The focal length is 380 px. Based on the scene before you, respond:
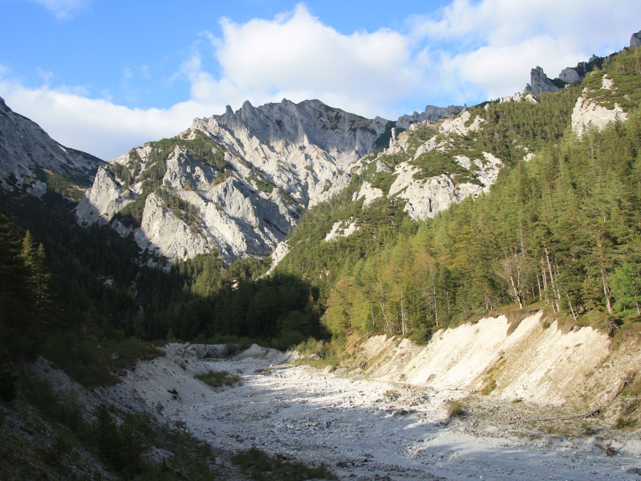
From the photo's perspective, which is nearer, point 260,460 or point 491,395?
point 260,460

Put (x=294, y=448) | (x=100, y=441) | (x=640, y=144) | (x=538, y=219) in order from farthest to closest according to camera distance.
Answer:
1. (x=640, y=144)
2. (x=538, y=219)
3. (x=294, y=448)
4. (x=100, y=441)

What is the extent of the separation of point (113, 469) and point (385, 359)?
148 ft

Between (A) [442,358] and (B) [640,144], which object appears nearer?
(A) [442,358]

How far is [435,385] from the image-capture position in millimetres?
42419

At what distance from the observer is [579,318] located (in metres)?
34.7

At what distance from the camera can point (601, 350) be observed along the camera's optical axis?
97.1 feet

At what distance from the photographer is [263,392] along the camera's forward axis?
1927 inches

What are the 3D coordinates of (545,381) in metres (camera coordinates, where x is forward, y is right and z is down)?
(31.59, 18.85, 11.80)

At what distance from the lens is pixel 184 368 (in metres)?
51.8

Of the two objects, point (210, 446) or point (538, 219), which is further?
point (538, 219)

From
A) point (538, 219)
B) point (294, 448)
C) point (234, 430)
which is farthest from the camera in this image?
point (538, 219)

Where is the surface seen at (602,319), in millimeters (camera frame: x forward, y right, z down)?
(31211, 23404, 6539)

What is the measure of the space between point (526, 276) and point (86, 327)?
76.9 metres

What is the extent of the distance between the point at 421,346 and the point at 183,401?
31678 mm

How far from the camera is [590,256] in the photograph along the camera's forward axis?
37.7 meters

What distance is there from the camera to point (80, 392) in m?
24.4

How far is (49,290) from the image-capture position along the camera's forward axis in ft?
168

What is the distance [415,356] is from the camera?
52291 millimetres

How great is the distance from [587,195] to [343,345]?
50.6 m

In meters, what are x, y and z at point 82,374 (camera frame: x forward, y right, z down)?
(28.28, -17.45, 9.82)

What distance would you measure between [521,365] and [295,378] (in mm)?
33637

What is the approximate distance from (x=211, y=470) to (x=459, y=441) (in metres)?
15.2
